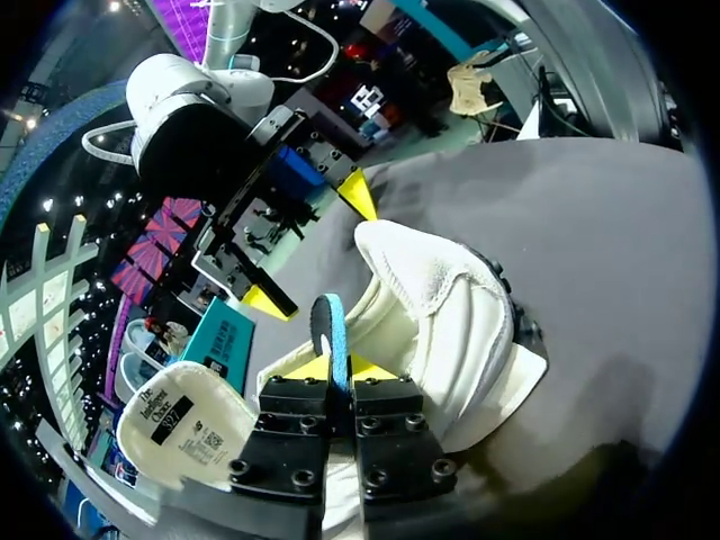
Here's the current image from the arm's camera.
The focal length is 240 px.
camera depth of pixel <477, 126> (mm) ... 1947
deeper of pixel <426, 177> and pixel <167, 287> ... pixel <167, 287>
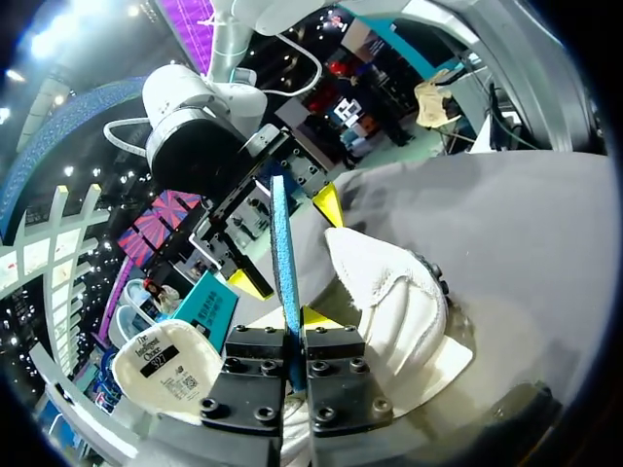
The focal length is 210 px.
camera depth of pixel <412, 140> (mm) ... 2604
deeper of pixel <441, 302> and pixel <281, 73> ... pixel <281, 73>
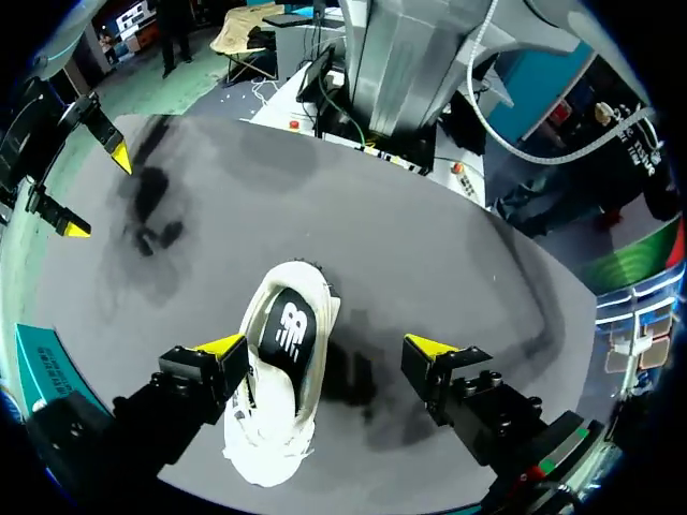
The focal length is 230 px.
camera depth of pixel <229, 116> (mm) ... 1272
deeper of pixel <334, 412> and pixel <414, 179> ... pixel <414, 179>
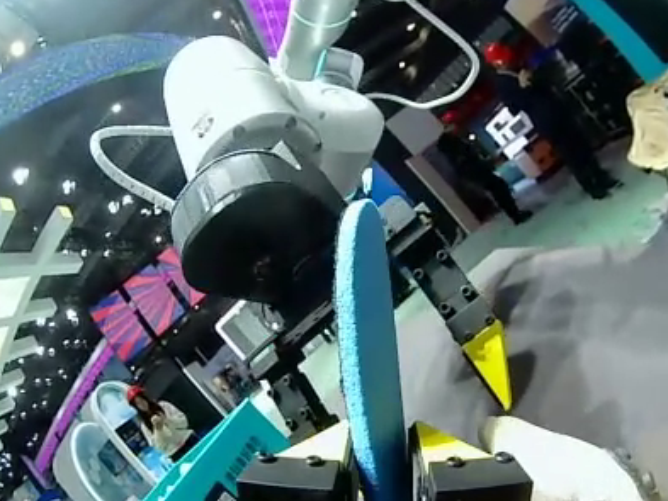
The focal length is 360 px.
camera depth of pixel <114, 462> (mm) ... 3692
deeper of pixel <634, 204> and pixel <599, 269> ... pixel <634, 204>
